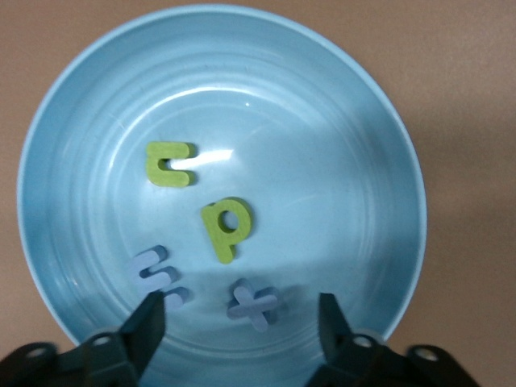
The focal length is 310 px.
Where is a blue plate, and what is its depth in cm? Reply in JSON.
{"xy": [322, 161], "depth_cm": 15.8}
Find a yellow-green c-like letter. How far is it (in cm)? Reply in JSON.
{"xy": [156, 166], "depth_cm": 16.3}
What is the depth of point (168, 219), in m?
0.174
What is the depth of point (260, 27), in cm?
13.5
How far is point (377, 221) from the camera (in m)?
0.153
